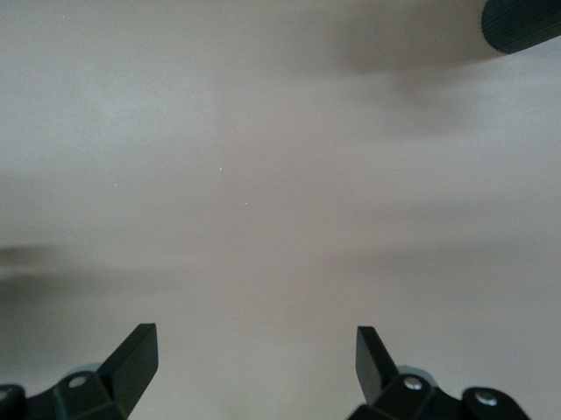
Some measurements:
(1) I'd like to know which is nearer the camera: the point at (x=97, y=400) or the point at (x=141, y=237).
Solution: the point at (x=97, y=400)
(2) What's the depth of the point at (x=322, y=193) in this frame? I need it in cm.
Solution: 54.6 cm
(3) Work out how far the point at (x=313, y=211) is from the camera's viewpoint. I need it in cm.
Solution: 55.2 cm
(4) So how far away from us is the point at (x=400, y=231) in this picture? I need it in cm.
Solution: 55.8 cm
